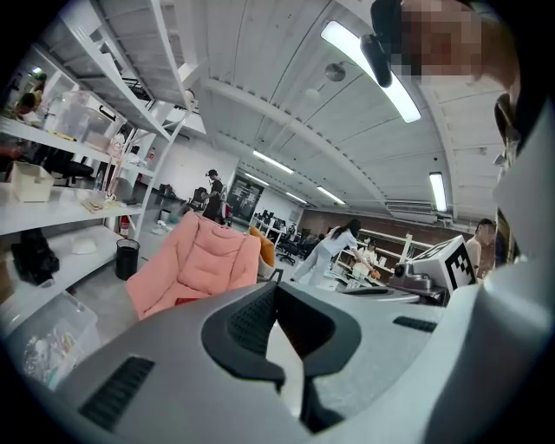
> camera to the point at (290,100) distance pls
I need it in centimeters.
Approx. 162 cm.
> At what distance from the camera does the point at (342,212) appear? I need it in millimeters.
Approx. 5197 mm.
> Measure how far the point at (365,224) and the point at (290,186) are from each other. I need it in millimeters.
Approx. 3242 mm.
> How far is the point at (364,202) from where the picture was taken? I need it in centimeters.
Approx. 390 cm.
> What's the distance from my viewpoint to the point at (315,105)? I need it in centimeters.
Approx. 155 cm.
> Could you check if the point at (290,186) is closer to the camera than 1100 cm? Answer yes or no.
Yes.
